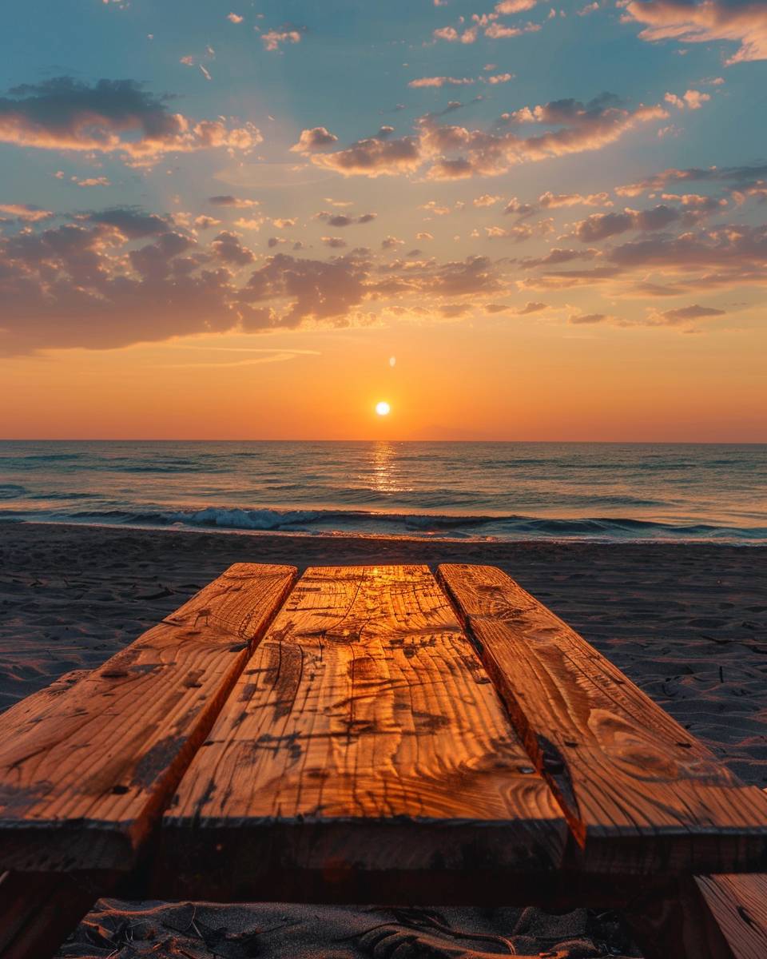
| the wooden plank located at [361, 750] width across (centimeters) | 26 |
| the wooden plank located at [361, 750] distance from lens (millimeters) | 639 |
